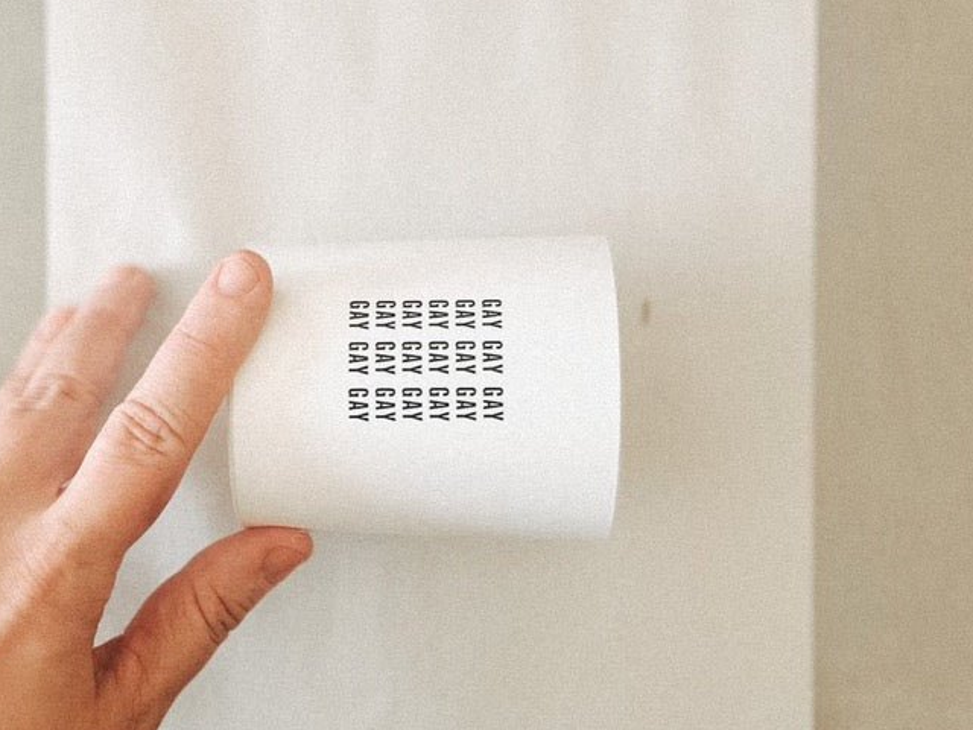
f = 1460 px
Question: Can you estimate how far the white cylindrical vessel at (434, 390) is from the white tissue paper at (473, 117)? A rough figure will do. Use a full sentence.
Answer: distance from the white tissue paper at (473, 117) to the white cylindrical vessel at (434, 390) is roughly 11 centimetres

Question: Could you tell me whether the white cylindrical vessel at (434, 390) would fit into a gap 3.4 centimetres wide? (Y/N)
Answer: N

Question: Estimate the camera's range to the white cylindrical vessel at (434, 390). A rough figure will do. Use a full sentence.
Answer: Along the camera's viewing axis, the white cylindrical vessel at (434, 390) is 34 centimetres out.

